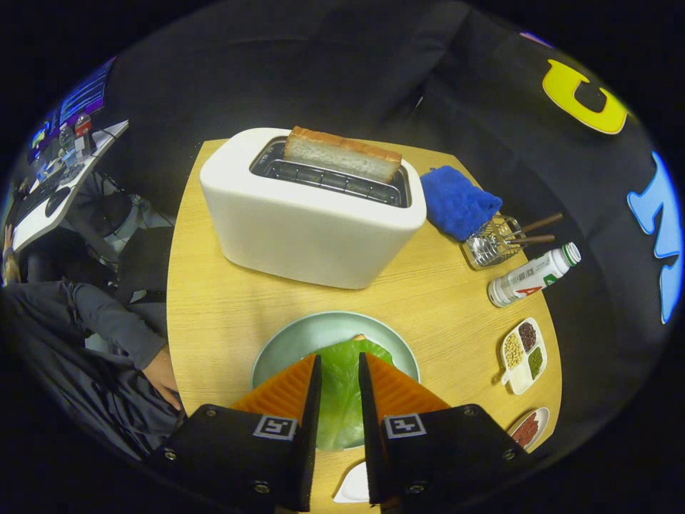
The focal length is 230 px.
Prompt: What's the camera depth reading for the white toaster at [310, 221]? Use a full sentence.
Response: From the look of it, the white toaster at [310, 221] is 195 mm from the camera.

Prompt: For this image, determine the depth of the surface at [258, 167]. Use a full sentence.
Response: The surface at [258, 167] has a depth from the camera of 194 mm.

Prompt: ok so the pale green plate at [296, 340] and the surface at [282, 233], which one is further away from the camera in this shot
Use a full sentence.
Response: For the pale green plate at [296, 340] versus the surface at [282, 233], the deeper object is the pale green plate at [296, 340].

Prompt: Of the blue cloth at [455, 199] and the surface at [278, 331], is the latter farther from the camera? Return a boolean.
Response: False

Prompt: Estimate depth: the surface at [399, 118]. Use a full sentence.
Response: The distance from the camera to the surface at [399, 118] is 788 mm.

